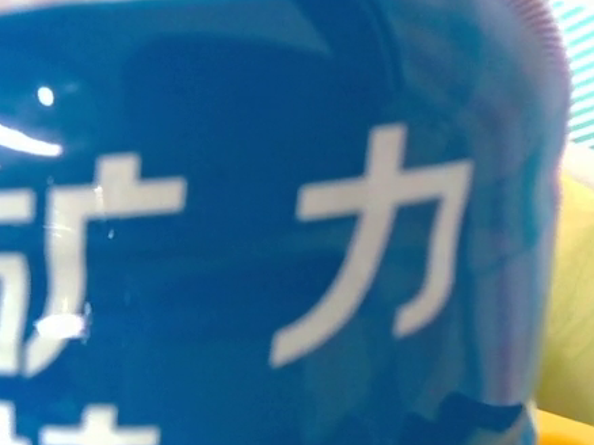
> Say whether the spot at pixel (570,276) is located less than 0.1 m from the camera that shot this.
no
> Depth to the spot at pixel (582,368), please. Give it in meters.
0.286 m
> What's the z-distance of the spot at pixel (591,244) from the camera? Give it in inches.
10.5 in
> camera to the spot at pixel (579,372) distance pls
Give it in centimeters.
28.8 cm
